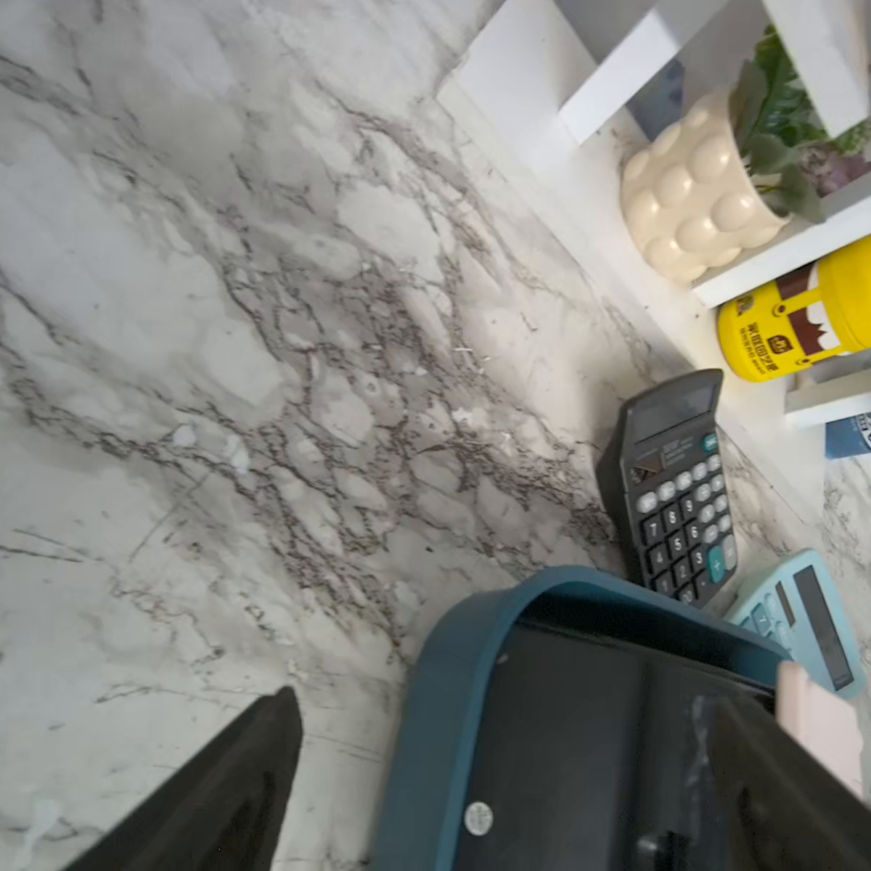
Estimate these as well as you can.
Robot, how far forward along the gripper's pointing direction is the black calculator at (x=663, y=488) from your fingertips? approx. 20 cm
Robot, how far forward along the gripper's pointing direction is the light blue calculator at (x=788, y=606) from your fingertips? approx. 21 cm
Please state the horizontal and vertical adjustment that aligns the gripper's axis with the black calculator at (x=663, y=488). right: 10 cm; down: 7 cm
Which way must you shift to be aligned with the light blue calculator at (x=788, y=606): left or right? right
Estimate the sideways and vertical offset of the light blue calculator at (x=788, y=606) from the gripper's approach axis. right: 21 cm; down: 18 cm
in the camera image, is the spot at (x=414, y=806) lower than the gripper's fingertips yes
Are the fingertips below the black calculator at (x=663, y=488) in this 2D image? yes
